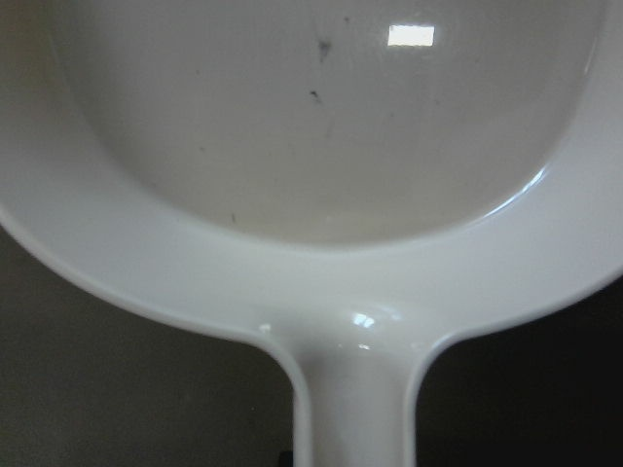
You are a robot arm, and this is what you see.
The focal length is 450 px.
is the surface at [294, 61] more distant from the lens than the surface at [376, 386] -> yes
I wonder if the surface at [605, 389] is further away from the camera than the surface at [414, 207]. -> yes
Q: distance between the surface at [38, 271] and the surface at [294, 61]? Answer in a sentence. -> Between the surface at [38, 271] and the surface at [294, 61], the distance is 5.2 inches.
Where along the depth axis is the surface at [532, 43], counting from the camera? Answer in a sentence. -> The distance between the lens and the surface at [532, 43] is 6.4 inches.
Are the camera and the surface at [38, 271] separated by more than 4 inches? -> yes
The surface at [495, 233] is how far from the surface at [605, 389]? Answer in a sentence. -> The segment joining the surface at [605, 389] and the surface at [495, 233] has a length of 4.0 inches.
